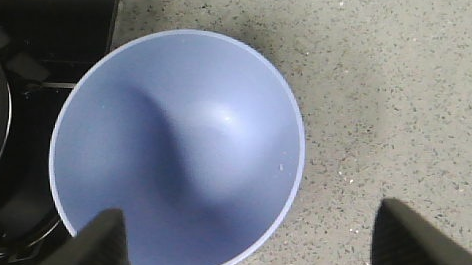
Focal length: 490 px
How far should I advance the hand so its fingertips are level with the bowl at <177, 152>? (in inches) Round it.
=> 8 inches
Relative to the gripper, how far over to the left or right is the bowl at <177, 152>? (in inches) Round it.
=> 2 inches to the left
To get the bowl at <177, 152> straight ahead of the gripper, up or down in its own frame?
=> down
